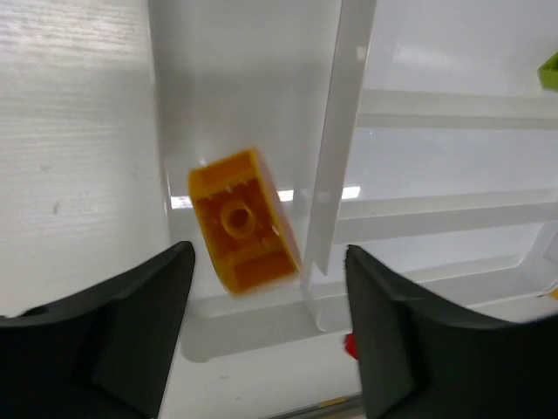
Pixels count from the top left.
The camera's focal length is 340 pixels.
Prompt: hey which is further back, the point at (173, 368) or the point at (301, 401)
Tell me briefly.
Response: The point at (301, 401) is further.

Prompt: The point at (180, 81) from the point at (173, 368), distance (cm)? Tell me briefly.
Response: roughly 23.6 centimetres

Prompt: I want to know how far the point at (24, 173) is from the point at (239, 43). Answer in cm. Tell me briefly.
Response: About 13.8 centimetres apart.

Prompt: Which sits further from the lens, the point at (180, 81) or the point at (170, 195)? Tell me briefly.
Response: The point at (170, 195), it's more distant.

